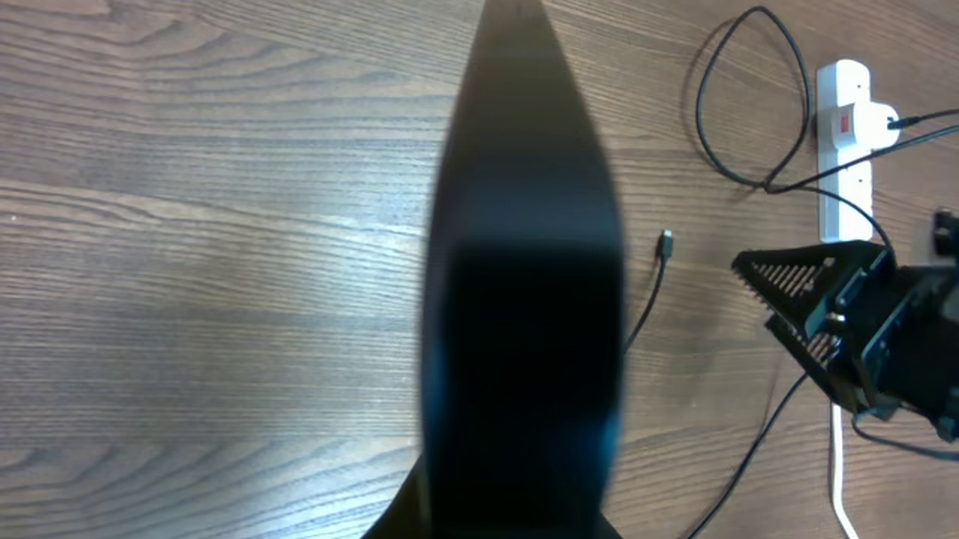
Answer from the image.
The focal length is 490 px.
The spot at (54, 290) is 0.0 cm above the table.
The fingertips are 28.6 cm off the table.
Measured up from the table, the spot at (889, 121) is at 5.8 cm.
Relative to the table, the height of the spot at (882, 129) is 5.7 cm.
